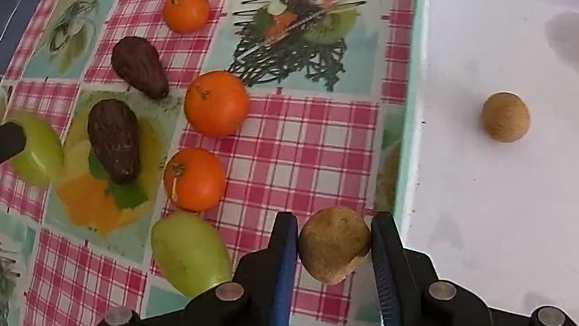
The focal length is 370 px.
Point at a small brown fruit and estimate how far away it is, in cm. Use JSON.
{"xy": [336, 237], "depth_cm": 11.4}
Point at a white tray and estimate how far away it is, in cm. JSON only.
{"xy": [561, 215], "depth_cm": 16.6}
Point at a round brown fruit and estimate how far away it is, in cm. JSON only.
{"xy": [504, 116], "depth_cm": 16.9}
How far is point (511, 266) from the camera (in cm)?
16.4
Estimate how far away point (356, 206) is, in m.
0.192
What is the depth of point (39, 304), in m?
0.193
